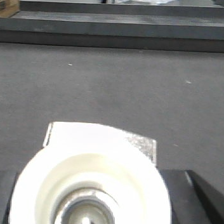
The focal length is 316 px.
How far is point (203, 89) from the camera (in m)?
0.779
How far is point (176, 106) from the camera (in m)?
0.720
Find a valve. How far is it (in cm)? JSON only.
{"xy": [89, 209], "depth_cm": 10.3}
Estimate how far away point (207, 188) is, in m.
0.104
